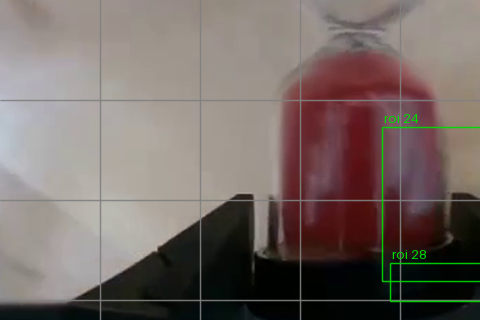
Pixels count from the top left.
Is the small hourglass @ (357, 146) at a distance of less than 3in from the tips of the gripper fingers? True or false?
true
